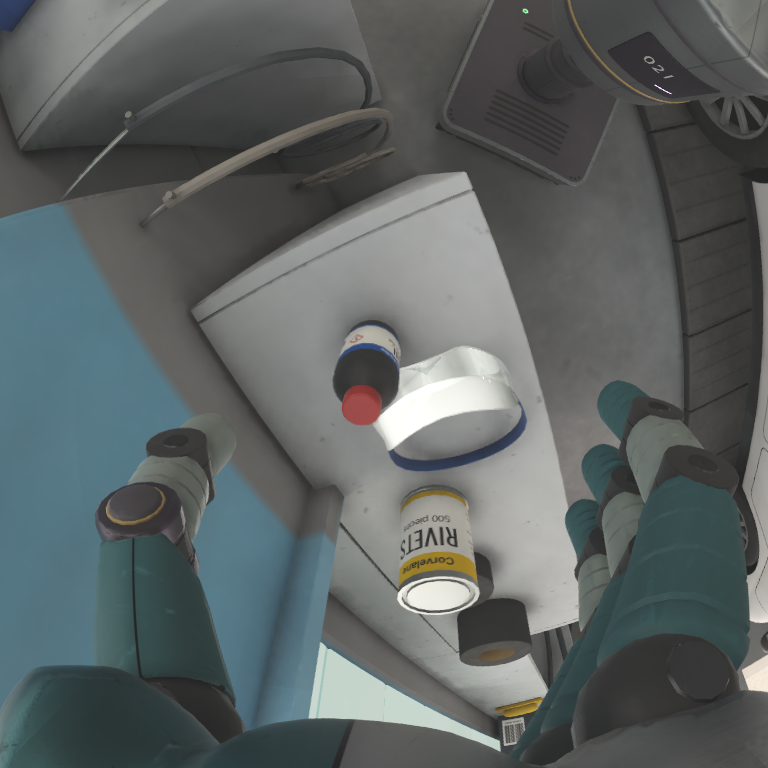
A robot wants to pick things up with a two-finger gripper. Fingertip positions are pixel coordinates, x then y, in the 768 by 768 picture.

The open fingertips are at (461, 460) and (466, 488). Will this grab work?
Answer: No

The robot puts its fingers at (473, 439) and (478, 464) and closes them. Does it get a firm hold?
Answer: Yes

